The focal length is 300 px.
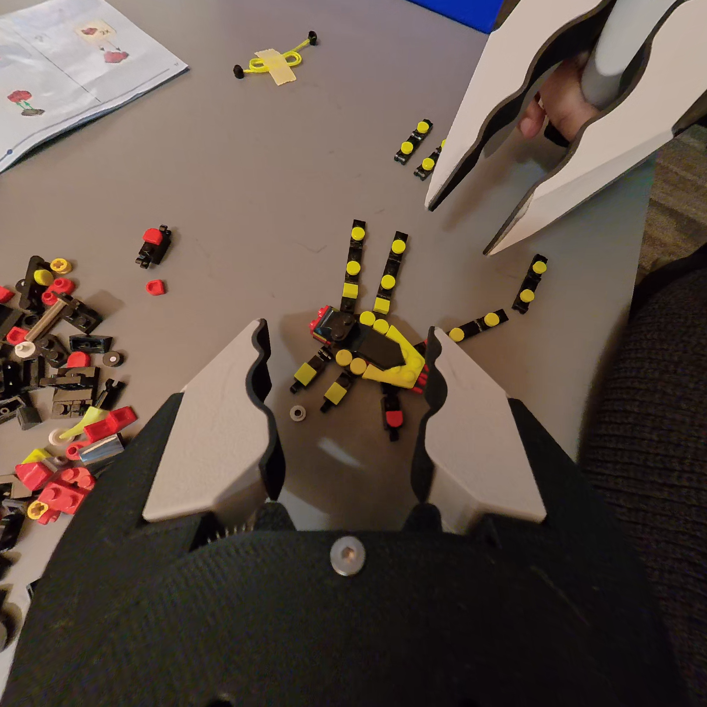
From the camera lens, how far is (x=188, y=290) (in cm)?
16.3

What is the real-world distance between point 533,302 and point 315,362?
0.476 feet

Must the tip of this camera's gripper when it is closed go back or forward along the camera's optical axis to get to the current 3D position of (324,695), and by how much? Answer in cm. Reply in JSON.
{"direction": "back", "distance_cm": 11.5}

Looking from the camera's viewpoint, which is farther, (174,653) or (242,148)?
(242,148)

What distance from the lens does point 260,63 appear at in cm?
21.5

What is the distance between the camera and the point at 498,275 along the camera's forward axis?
7.56 inches

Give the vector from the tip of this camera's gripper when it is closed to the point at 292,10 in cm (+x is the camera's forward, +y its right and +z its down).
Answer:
(8.3, -4.8, -25.8)

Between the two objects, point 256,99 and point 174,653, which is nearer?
point 174,653

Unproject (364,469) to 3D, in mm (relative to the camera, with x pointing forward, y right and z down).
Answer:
(149, 5, 58)

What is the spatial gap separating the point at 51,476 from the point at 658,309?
31.3 centimetres

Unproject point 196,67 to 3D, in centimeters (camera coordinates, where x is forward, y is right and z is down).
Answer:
(20.7, -10.9, -20.0)

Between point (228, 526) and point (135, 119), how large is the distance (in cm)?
25.1

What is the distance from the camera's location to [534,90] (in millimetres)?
137

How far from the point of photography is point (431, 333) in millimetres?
128

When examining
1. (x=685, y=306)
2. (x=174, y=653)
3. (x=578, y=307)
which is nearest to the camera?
(x=174, y=653)

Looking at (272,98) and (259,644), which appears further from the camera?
(272,98)

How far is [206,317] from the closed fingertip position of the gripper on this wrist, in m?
0.08

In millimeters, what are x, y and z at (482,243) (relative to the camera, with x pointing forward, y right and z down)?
(198, 86, -73)

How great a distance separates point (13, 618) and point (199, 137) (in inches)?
10.09

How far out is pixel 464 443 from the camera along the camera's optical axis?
75mm

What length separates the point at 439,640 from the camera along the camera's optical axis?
4.1 centimetres

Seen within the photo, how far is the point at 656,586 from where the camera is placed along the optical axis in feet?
0.40

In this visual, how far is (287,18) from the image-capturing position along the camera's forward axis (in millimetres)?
233

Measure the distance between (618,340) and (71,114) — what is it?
36.7 centimetres

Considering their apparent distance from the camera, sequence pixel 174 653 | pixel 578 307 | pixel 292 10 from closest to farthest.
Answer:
pixel 174 653
pixel 578 307
pixel 292 10

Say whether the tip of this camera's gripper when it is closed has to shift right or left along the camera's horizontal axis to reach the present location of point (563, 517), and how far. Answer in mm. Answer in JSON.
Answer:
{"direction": "right", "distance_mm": 42}

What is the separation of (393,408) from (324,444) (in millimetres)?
40
